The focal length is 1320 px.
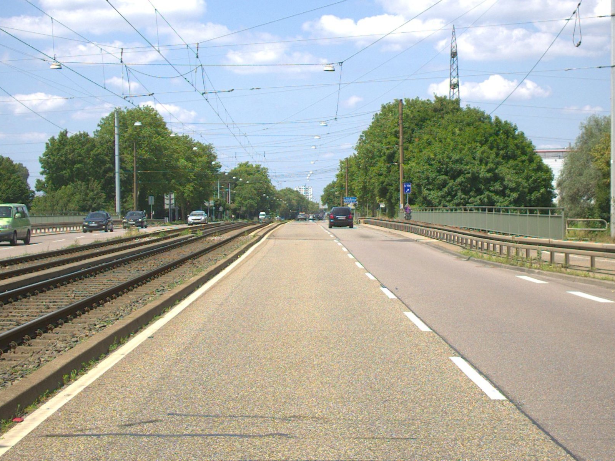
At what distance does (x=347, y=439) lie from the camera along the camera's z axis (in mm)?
8461

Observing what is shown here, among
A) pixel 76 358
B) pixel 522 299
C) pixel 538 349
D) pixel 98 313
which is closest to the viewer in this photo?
pixel 76 358

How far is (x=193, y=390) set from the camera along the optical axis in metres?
10.6

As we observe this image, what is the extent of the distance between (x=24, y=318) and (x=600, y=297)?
35.2 feet

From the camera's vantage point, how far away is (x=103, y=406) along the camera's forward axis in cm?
973

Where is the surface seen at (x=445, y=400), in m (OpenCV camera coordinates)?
(1.07, 1.31, 10.24)

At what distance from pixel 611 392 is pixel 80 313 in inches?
332

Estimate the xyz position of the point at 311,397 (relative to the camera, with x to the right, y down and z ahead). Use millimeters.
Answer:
(28, 1301, 10299)

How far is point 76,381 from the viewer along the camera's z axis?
36.1ft

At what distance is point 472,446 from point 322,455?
988 millimetres

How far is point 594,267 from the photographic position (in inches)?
1235

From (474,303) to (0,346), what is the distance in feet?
32.1

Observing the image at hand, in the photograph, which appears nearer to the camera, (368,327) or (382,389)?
(382,389)

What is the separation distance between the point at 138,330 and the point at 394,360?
368 cm

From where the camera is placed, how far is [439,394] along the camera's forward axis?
10555 millimetres

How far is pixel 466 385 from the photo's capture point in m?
11.1

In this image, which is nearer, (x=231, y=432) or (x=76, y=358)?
(x=231, y=432)

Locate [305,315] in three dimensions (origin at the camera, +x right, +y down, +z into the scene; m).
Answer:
(-0.03, 1.16, 18.02)

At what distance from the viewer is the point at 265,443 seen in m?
8.35

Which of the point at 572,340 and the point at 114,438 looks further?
the point at 572,340

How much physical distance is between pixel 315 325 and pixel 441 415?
724 centimetres

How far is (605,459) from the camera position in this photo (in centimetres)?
795

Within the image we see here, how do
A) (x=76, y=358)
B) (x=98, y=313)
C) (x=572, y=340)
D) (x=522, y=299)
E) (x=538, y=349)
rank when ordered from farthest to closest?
(x=522, y=299), (x=98, y=313), (x=572, y=340), (x=538, y=349), (x=76, y=358)
